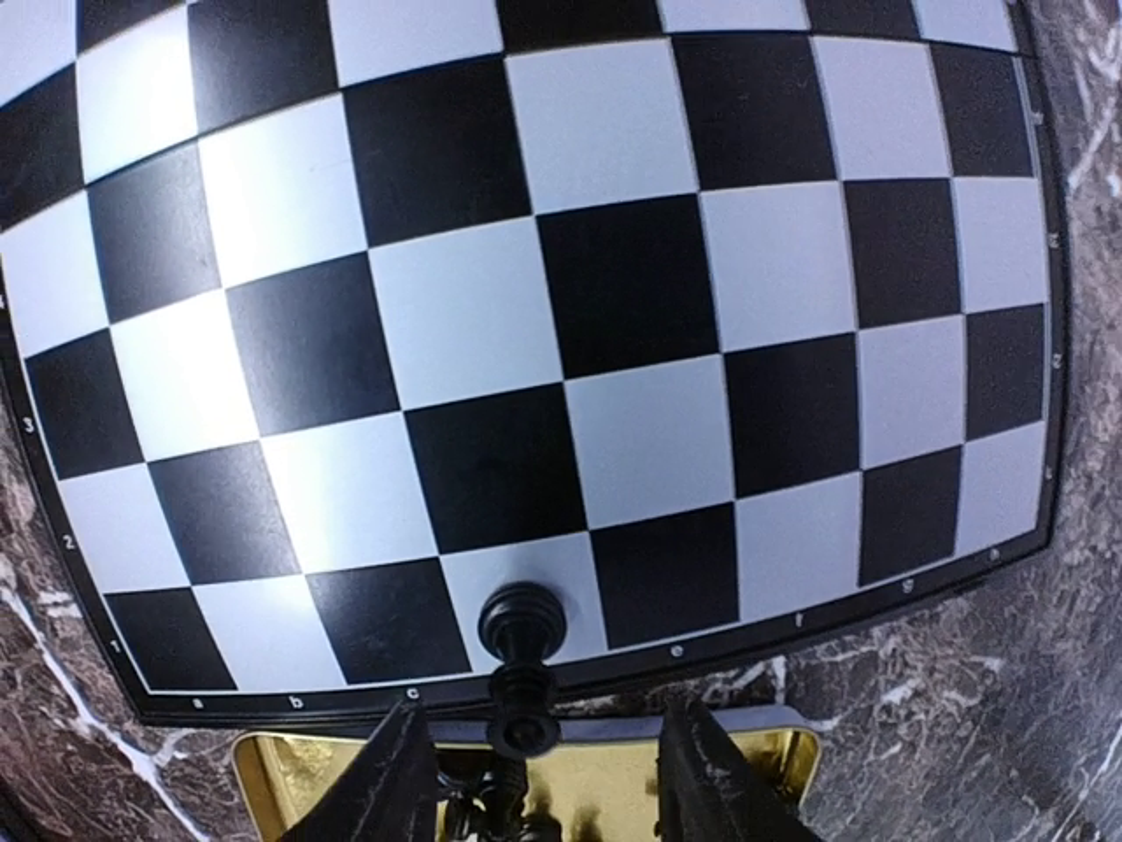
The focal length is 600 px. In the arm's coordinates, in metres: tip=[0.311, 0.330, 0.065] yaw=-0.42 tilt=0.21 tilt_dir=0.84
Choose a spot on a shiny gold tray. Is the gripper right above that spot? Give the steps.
Shiny gold tray: pixel (593, 784)
Where the gripper would land: (547, 727)
Offset right in the image ≈ 0.017 m
Offset up in the image ≈ -0.075 m
Image right, in the arm's axes = (cos(yaw), sin(yaw)) = (cos(-0.42), sin(-0.42)) = (0.913, -0.408)
Image up, in the arm's axes = (-sin(yaw), cos(yaw)) = (0.408, 0.913)
Move = offset right × image right + offset up × image up = 0.017 × (0.913, -0.408) + (-0.075) × (0.408, 0.913) = (-0.015, -0.075) m
Goal = tip + move = (0.311, 0.330) + (-0.015, -0.075) = (0.296, 0.255) m
Length of the move = √((-0.015)² + (-0.075)²) = 0.076 m
Lined up (within 0.02 m)? 0.076 ≥ 0.02, so no
